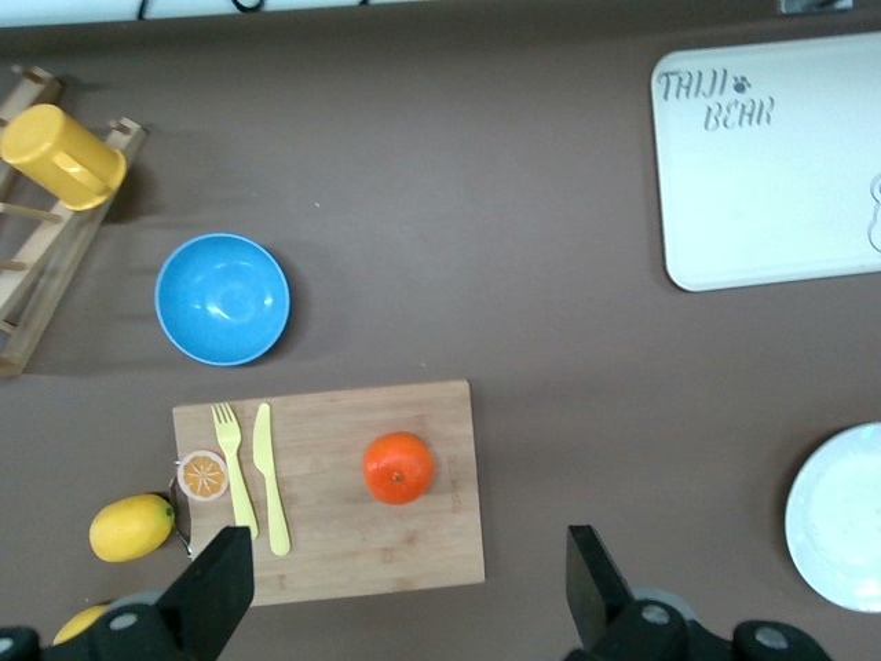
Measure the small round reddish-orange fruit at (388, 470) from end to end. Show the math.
Physical span ≈ 7.4 cm
Edge pixels: (364, 476), (433, 459)
Span in the image = √((433 − 364)² + (476 − 459)²) = 71 px
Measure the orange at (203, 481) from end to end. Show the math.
Physical span ≈ 5.6 cm
Edge pixels: (203, 450), (203, 500)
Span in the image = 500 − 450 = 50 px
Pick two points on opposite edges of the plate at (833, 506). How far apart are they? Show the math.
Physical span ≈ 20.1 cm
Edge pixels: (832, 438), (832, 601)
Span in the image = 601 − 438 = 163 px
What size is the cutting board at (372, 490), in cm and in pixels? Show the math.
Physical span ≈ 25.2 cm
Edge pixels: (254, 502), (477, 480)
Span in the image = √((477 − 254)² + (502 − 480)²) = 224 px
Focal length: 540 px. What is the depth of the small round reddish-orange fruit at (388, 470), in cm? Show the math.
Distance = focal length × physical span / span in the image = 540 × 7.4 / 71 = 56.3 cm
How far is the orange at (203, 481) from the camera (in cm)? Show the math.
Distance = focal length × physical span / span in the image = 540 × 5.6 / 50 = 60.5 cm
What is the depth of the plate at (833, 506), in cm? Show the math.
Distance = focal length × physical span / span in the image = 540 × 20.1 / 163 = 66.6 cm
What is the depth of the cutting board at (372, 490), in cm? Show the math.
Distance = focal length × physical span / span in the image = 540 × 25.2 / 224 = 60.8 cm
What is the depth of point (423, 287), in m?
0.605
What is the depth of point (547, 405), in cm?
61.9
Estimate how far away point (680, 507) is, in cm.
63.4
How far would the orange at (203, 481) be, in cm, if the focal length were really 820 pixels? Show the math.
Distance = focal length × physical span / span in the image = 820 × 5.6 / 50 = 91.8 cm
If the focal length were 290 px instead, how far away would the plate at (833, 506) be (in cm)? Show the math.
Distance = focal length × physical span / span in the image = 290 × 20.1 / 163 = 35.8 cm
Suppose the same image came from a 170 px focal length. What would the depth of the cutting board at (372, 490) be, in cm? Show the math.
Distance = focal length × physical span / span in the image = 170 × 25.2 / 224 = 19.1 cm
